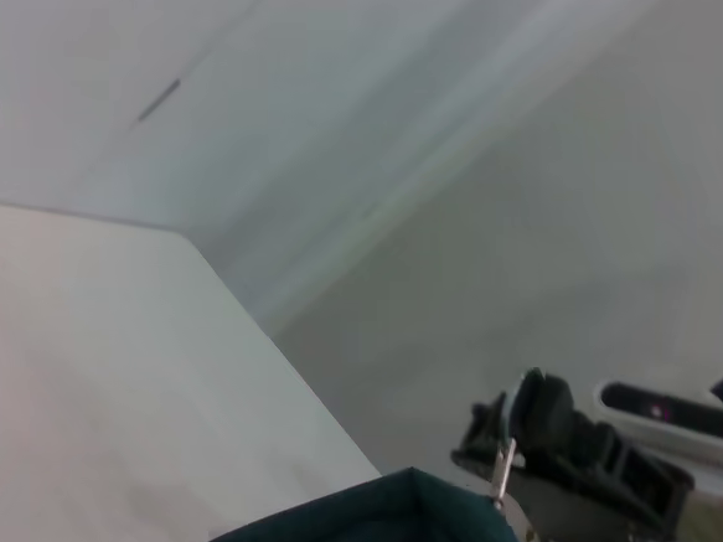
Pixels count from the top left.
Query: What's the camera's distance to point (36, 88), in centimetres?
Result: 44.5 centimetres
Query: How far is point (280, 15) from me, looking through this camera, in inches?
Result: 21.7 inches
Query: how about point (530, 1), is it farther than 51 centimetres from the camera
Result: Yes
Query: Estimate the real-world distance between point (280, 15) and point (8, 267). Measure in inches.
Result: 10.2 inches
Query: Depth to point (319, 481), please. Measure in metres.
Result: 0.649 metres
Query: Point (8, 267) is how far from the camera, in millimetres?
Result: 486 millimetres
